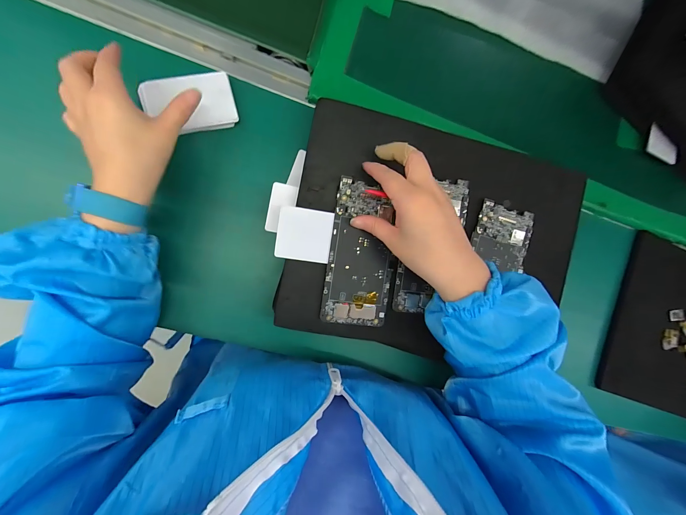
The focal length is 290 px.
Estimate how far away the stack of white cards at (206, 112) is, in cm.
32.0
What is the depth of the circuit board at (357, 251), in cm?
31.6
